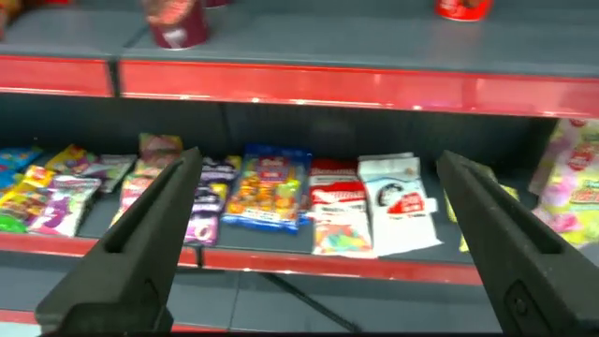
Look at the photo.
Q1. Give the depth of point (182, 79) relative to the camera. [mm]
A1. Approx. 331 mm.

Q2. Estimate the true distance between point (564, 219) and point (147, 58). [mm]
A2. Approx. 768 mm.

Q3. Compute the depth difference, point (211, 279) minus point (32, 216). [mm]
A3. Approx. 317 mm.

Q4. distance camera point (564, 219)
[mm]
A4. Approx. 601 mm.

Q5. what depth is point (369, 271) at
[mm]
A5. Approx. 624 mm.

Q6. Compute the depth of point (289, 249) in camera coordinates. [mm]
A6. Approx. 621 mm.

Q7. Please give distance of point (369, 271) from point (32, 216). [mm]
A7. Approx. 731 mm.

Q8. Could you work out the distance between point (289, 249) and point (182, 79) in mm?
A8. Approx. 400 mm.

